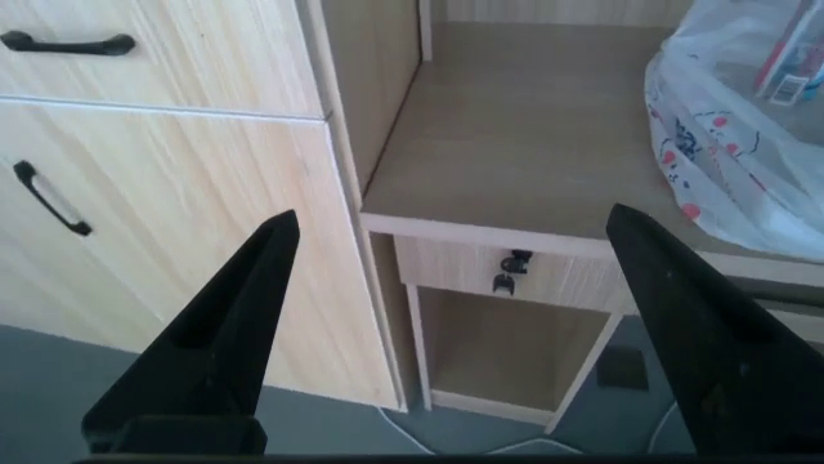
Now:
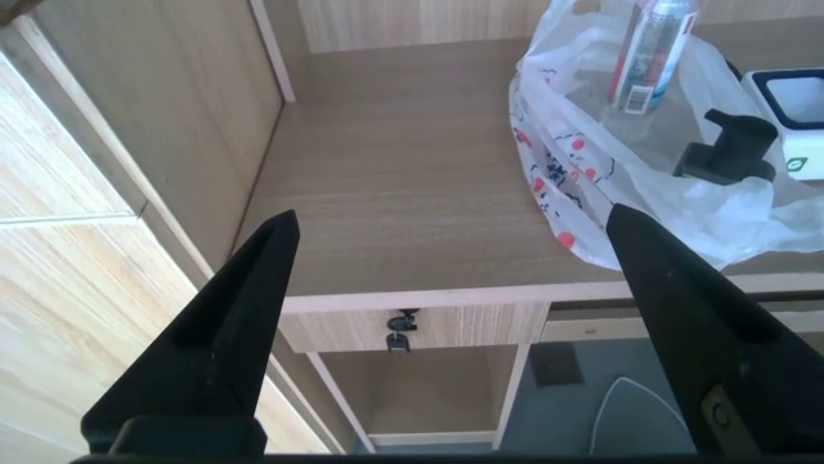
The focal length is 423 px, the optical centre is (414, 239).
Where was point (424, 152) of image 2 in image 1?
[552, 119]
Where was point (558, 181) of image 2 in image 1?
[690, 156]
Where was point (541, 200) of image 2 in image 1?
[670, 171]
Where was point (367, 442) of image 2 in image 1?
[427, 397]
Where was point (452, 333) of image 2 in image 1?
[553, 287]
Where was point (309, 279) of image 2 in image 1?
[440, 208]
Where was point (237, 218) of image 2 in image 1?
[379, 150]
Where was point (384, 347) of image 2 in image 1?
[487, 289]
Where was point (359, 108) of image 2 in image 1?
[492, 73]
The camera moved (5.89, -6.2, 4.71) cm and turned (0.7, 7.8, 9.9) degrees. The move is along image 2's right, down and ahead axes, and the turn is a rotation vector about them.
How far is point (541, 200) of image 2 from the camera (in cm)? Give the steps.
In image 1: (670, 171)
Lens distortion: small
Without the rotation = (670, 171) rotated by (-0.7, -7.8, -9.9) degrees = (583, 145)
Disparity in y = 145 - 200 = -55 px
Pixels from centre = 145 - 239 = -94 px
Depth = (focal length * move down - pixels from centre * move ahead) / disparity = (423 * (-6.2) - (-94) * 4.71) / (-55) = (-2622.6 - (-442.74)) / (-55) = -2179.86 / (-55) = 39.6 cm
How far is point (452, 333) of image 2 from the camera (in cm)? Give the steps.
In image 1: (553, 287)
Lens distortion: small
Without the rotation = (553, 287) rotated by (-0.7, -7.8, -9.9) degrees = (498, 272)
Disparity in y = 272 - 333 = -61 px
Pixels from centre = 272 - 239 = 33 px
Depth = (focal length * move down - pixels from centre * move ahead) / disparity = (423 * (-6.2) - 33 * 4.71) / (-61) = (-2622.6 - 155.43) / (-61) = -2778.03 / (-61) = 45.5 cm
